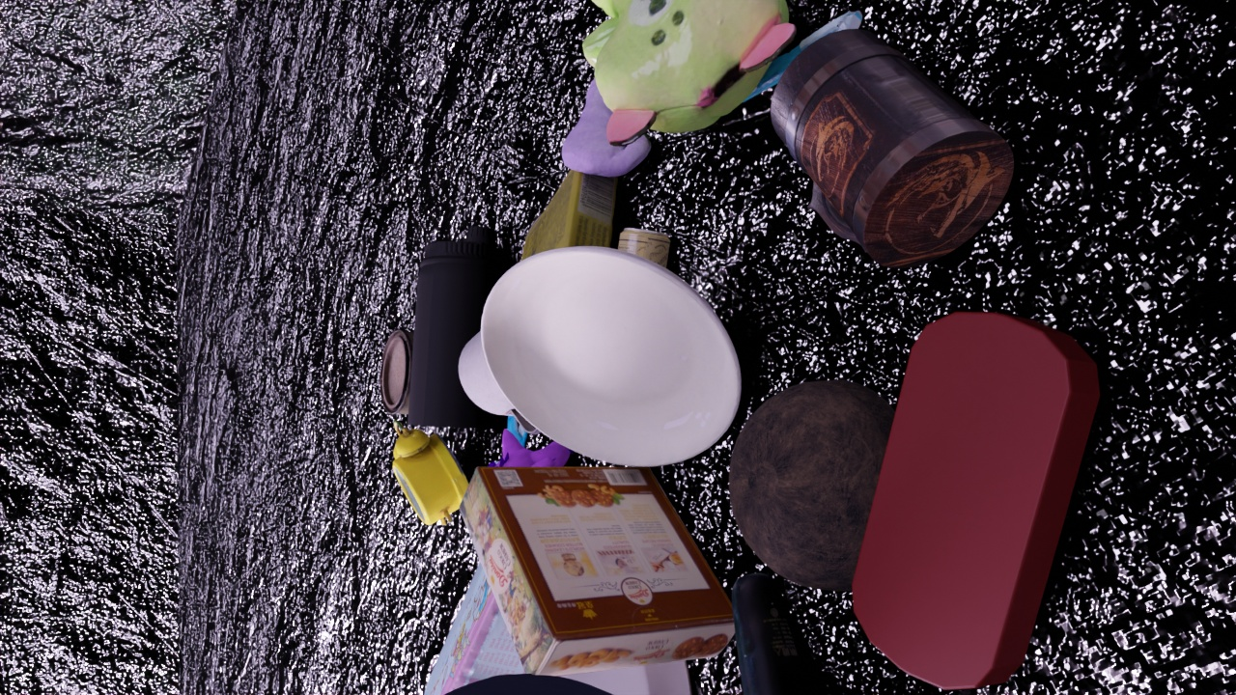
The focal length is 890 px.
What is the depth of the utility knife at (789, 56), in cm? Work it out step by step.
Edge pixels: (741, 101), (863, 16)
True size across the line of sight ≈ 9.9 cm
Size in the image = sqrt((863 - 741)^2 + (101 - 16)^2) = 149 px
Depth = focal length * true size / size in the image = 890 * 9.9 / 149 = 59.1 cm
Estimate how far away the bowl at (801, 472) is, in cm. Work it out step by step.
Edge pixels: (818, 380), (819, 589)
True size across the line of sight ≈ 11.8 cm
Size in the image = sqrt((819 - 818)^2 + (589 - 380)^2) = 209 px
Depth = focal length * true size / size in the image = 890 * 11.8 / 209 = 50.2 cm
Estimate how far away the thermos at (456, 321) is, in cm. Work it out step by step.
Edge pixels: (472, 228), (458, 428)
True size across the line of sight ≈ 19.8 cm
Size in the image = sqrt((472 - 458)^2 + (428 - 228)^2) = 200 px
Depth = focal length * true size / size in the image = 890 * 19.8 / 200 = 88.1 cm
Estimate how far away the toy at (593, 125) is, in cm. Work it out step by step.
Edge pixels: (596, 82), (562, 159)
True size across the line of sight ≈ 6.7 cm
Size in the image = sqrt((596 - 562)^2 + (159 - 82)^2) = 84 px
Depth = focal length * true size / size in the image = 890 * 6.7 / 84 = 71.0 cm
